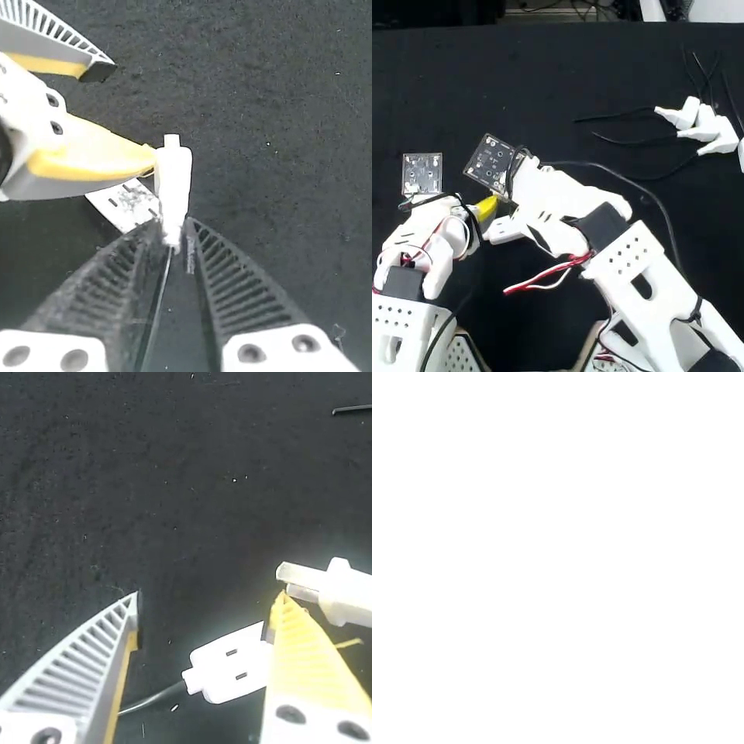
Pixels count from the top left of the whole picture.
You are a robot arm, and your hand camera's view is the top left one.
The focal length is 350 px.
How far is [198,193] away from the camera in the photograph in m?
0.24

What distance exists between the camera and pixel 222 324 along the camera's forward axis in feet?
0.26

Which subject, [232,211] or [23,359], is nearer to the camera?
[23,359]

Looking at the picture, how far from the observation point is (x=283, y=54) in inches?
10.66

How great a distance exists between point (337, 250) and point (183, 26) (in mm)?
201

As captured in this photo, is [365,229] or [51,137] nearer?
[51,137]

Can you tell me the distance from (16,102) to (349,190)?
0.799 ft

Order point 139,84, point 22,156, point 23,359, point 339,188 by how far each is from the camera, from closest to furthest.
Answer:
point 23,359 → point 22,156 → point 139,84 → point 339,188

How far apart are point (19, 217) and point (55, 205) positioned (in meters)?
0.02

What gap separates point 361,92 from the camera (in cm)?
28.3

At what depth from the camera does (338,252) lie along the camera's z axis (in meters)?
0.26

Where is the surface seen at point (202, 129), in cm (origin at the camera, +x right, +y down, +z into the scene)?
(1.2, -4.1, 25.0)

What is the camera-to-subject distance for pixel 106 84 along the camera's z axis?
0.24m

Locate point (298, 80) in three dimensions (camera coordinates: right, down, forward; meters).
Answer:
(0.088, -0.083, 0.272)

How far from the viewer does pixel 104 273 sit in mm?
95

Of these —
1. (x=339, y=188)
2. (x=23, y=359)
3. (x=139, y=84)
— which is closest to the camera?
(x=23, y=359)

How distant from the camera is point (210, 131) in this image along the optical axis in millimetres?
251

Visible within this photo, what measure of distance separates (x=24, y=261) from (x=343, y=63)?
10.85 inches

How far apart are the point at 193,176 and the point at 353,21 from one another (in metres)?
0.19

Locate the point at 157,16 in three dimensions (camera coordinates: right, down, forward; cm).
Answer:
(-2.0, -12.1, 25.0)

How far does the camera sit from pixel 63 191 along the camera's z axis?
0.12 m

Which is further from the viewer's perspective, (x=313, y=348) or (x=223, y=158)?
(x=223, y=158)

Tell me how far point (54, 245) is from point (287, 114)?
189 millimetres
